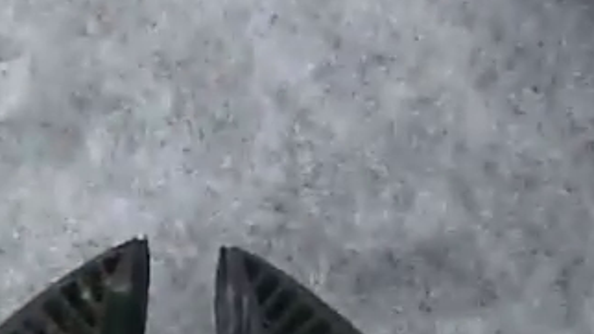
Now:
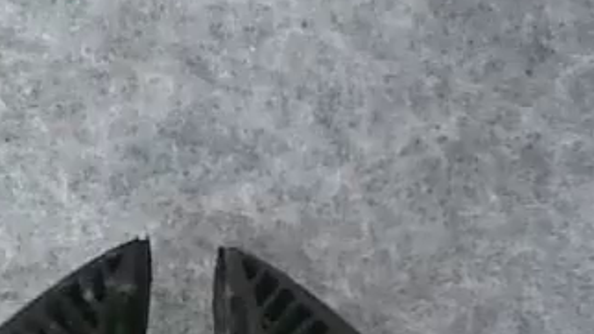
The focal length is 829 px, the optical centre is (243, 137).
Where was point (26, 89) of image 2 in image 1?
[307, 167]
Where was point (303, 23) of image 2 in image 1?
[565, 185]
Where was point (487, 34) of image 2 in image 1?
out of view
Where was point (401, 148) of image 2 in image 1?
out of view
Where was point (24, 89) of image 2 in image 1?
[305, 166]
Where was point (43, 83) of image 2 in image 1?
[323, 166]
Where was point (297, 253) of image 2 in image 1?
out of view
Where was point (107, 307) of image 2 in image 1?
on the gripper
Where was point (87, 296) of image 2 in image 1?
on the gripper
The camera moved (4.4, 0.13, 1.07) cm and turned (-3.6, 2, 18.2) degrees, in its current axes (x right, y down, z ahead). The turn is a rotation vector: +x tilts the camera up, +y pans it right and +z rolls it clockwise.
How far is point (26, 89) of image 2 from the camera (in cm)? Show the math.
In image 1: (307, 167)
Lens distortion: small
Corrected for the turn = (307, 167) rotated by (3.6, -2, -18.2) degrees = (276, 99)
Parallax in x = 276 − 26 = 250 px
Pixels from centre = 276 − 243 = 33 px
Depth = (focal length × move right − pixels from centre × move ahead) / parallax = (829 × 4.4 − 33 × 1.07) / 250 = (3647.6 − 35.31) / 250 = 3612.29 / 250 = 14.4 cm
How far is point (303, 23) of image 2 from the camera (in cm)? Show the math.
In image 1: (565, 185)
Lens distortion: small
Corrected for the turn = (565, 185) rotated by (3.6, -2, -18.2) degrees = (524, 36)
Parallax in x = 524 − 303 = 221 px
Pixels from centre = 524 − 243 = 281 px
Depth = (focal length × move right − pixels from centre × move ahead) / parallax = (829 × 4.4 − 281 × 1.07) / 221 = (3647.6 − 300.67) / 221 = 3346.93 / 221 = 15.1 cm
